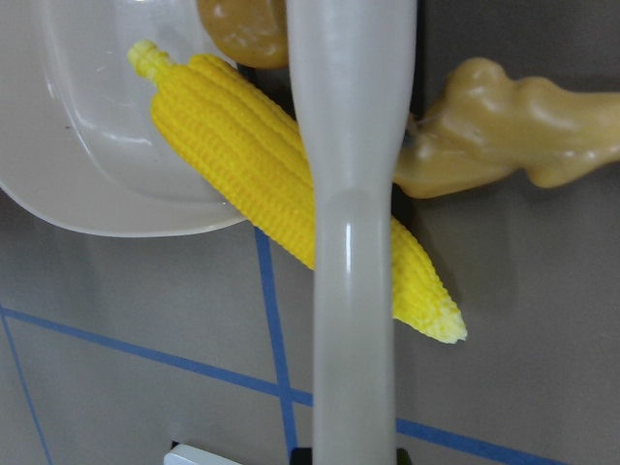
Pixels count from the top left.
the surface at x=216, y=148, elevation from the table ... 4.9 cm.
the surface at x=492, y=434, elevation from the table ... 0.0 cm.
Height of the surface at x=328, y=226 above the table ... 8.5 cm.
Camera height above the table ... 20.2 cm.
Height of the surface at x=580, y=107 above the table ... 2.5 cm.
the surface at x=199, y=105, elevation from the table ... 4.4 cm.
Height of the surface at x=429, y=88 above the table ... 0.0 cm.
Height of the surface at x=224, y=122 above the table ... 4.4 cm.
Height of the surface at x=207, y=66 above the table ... 3.1 cm.
